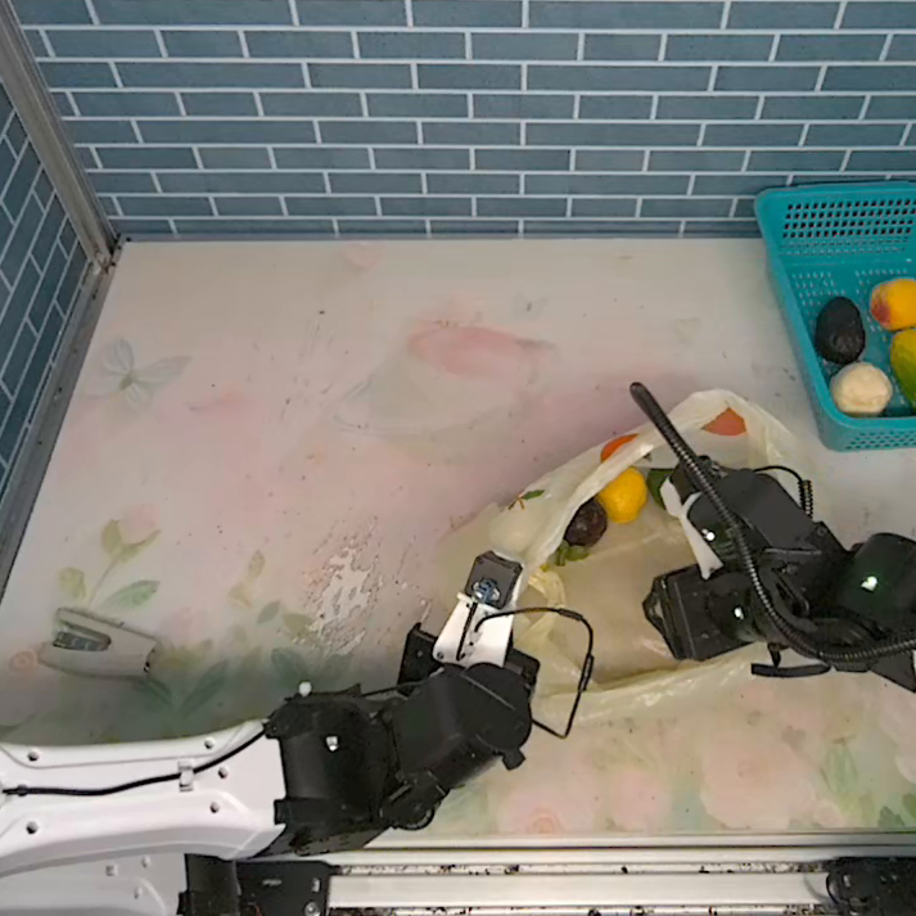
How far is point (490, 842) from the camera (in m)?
0.803
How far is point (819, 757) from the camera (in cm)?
83.7
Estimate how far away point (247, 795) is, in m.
0.531
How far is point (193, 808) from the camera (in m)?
0.513
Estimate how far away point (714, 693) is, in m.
0.738
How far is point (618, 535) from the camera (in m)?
0.953
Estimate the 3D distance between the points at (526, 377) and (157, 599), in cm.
45.5
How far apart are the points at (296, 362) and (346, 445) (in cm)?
13.5
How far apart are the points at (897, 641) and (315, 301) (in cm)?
82.2
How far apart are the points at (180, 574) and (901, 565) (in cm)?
68.4
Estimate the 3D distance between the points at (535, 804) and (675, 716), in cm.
14.7
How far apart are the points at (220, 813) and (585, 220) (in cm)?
89.0
